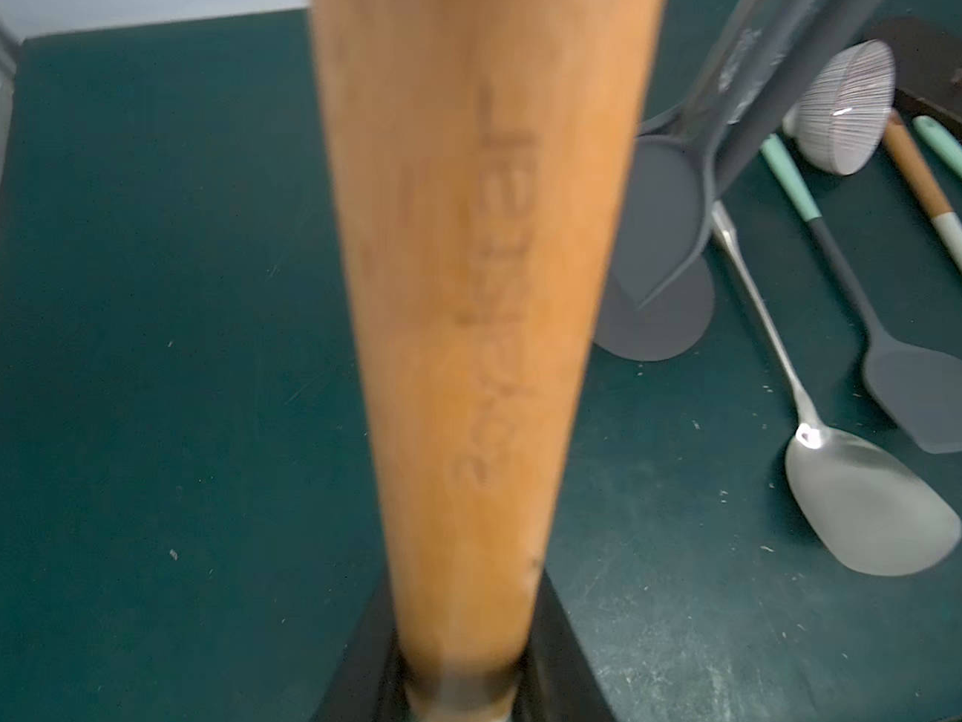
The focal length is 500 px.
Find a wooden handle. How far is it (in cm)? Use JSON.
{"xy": [900, 142], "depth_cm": 49.6}
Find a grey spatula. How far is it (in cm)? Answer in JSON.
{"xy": [944, 402], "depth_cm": 38.5}
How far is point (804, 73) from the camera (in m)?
0.226
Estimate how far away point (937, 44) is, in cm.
54.2
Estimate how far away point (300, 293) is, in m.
0.440
